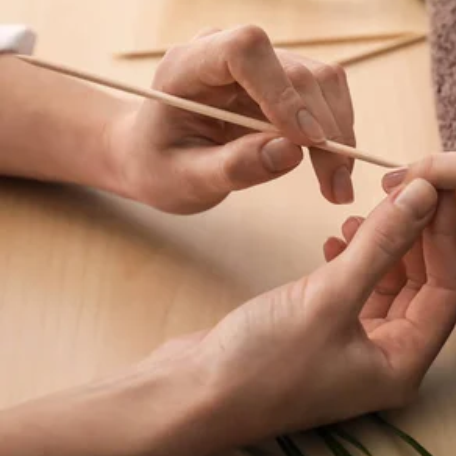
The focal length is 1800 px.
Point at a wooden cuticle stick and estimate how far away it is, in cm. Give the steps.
Location: (200, 108)
Edges: (16, 55), (397, 164)
Size in pixels = √((397 - 16)² + (164 - 55)²) = 396 px
Real size ≈ 16.8 cm
Distance = focal length · real size / size in pixels = 1800 · 16.8 / 396 = 76.4 cm
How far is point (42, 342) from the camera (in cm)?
77.5
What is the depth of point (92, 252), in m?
0.83
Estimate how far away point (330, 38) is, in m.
1.01
